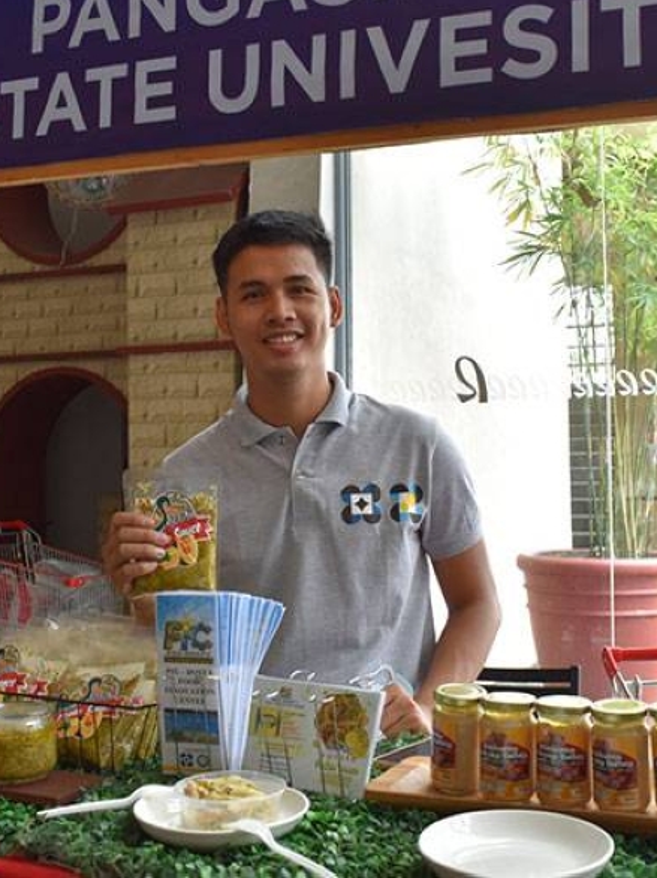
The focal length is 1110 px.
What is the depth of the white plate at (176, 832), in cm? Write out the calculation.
Edges: (131, 810), (308, 813)
True span ≈ 24.0 cm
Span in pixels = √((308 - 131)² + (813 - 810)²) = 177 px
Distance = focal length · true span / span in pixels = 1110 · 24.0 / 177 = 150.5 cm
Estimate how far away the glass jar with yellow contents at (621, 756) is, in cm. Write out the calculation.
Edges: (618, 698), (622, 813)
True span ≈ 15.4 cm
Span in pixels = √((622 - 618)² + (813 - 698)²) = 115 px
Distance = focal length · true span / span in pixels = 1110 · 15.4 / 115 = 148.6 cm
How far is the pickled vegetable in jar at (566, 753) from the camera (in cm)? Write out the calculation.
Edges: (562, 695), (563, 809)
True span ≈ 15.8 cm
Span in pixels = √((563 - 562)² + (809 - 695)²) = 114 px
Distance = focal length · true span / span in pixels = 1110 · 15.8 / 114 = 153.8 cm
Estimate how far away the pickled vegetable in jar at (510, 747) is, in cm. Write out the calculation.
Edges: (507, 691), (506, 802)
True span ≈ 15.6 cm
Span in pixels = √((507 - 506)² + (802 - 691)²) = 111 px
Distance = focal length · true span / span in pixels = 1110 · 15.6 / 111 = 156.0 cm
